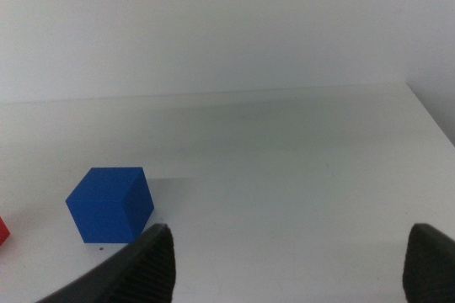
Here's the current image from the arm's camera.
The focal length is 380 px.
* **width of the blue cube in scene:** 76 mm
